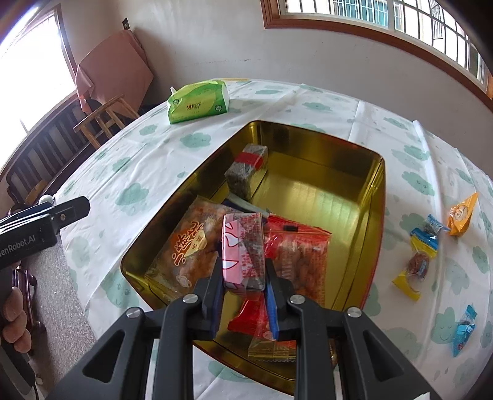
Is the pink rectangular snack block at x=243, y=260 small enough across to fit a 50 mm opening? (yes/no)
yes
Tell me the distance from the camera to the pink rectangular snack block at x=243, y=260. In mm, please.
approx. 100 mm
